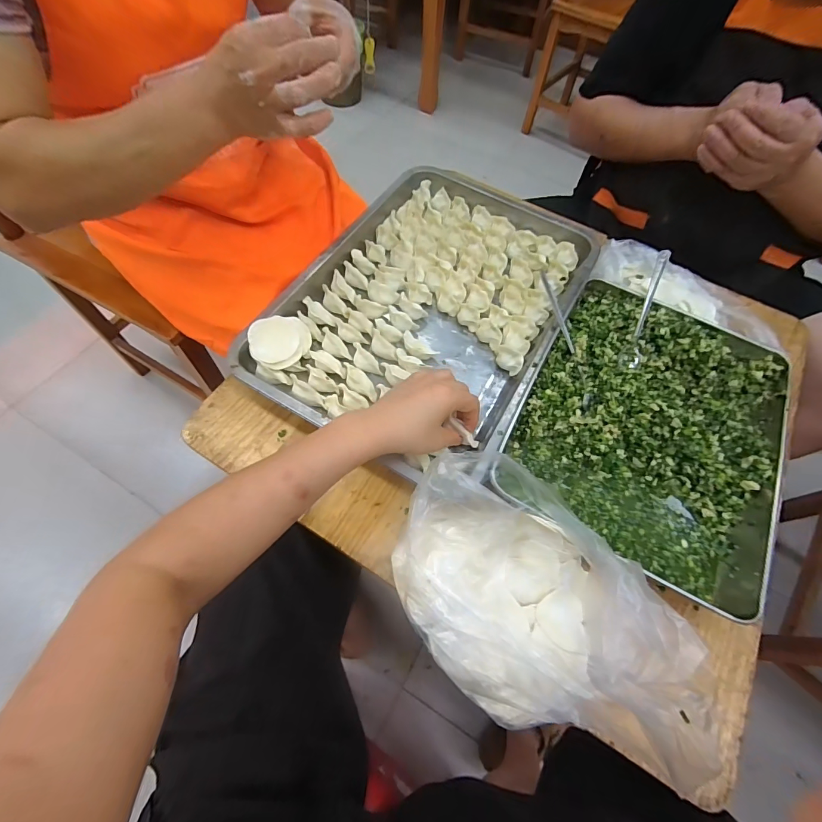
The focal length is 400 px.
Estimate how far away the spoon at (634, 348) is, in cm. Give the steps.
Edge pixels: (669, 252), (624, 368)
Real size parallel to the image plane: about 16.6 cm
Apparent size = sqrt((669 - 624)^2 + (368 - 252)^2) = 124 px
Depth = focal length * real size / apparent size = 400 * 16.6 / 124 = 53.5 cm
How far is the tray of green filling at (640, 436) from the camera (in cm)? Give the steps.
Edge pixels: (523, 403), (778, 520)
Real size parallel to the image plane: about 34.3 cm
Apparent size = sqrt((778 - 523)^2 + (520 - 403)^2) = 281 px
Depth = focal length * real size / apparent size = 400 * 34.3 / 281 = 48.8 cm
